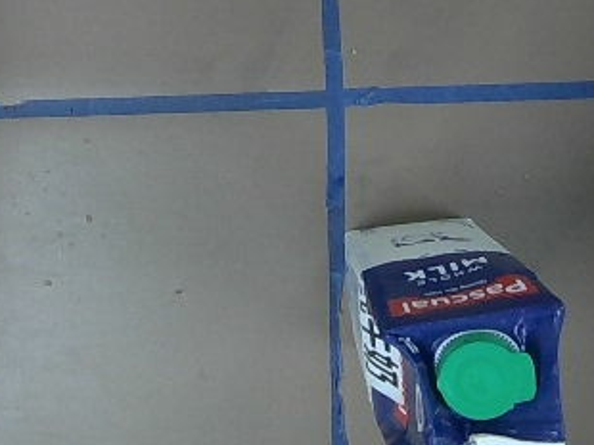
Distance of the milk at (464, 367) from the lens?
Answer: 32.8 centimeters
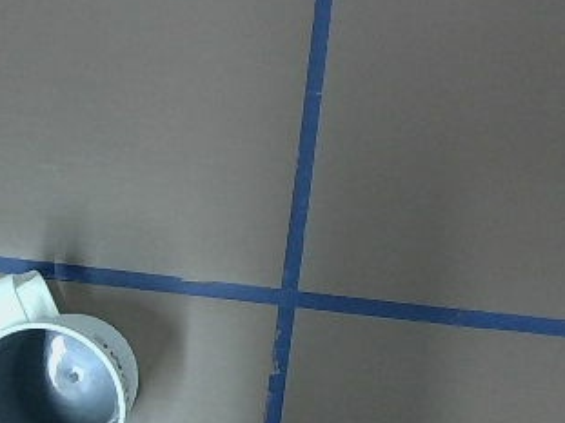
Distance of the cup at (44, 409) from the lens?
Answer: 48.1 centimeters
